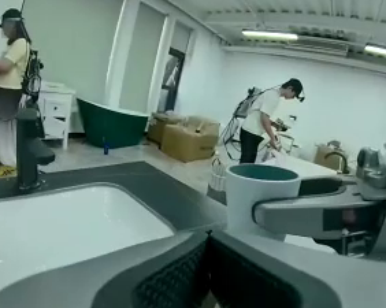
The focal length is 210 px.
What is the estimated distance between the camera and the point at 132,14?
3100 mm

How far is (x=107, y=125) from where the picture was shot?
2.797 m

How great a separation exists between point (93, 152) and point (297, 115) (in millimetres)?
4350

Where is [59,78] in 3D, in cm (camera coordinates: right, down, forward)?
(-203.3, -109.5, 271.8)

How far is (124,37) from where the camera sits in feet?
10.399

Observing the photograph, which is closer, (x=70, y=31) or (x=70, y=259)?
(x=70, y=259)

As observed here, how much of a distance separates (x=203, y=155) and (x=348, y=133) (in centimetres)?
334.4

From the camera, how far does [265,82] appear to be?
4.807 metres

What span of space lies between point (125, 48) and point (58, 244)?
365.2cm

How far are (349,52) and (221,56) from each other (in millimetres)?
3241

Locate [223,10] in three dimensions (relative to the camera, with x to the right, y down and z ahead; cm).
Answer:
(63.0, -302.9, 373.4)

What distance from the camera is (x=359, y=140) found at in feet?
12.499

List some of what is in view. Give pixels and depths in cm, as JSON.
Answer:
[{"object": "cup", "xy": [260, 192], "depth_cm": 18.8}]

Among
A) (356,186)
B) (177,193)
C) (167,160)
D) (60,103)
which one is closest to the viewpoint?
(356,186)

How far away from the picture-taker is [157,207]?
52.3 centimetres

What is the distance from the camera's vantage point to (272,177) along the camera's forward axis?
23.1 centimetres

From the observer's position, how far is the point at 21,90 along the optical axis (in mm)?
1531

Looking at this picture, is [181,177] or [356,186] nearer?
[356,186]
